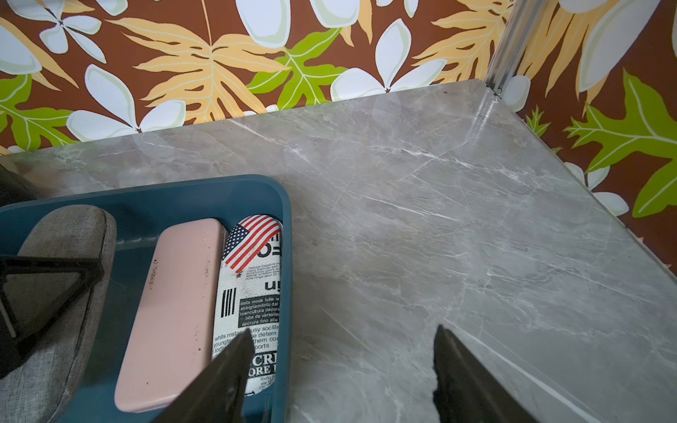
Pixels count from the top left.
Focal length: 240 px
<question>Give the straight-line distance between the dark teal storage box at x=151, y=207 and the tool tip.</question>
<answer>Approx. 28.0 cm.</answer>
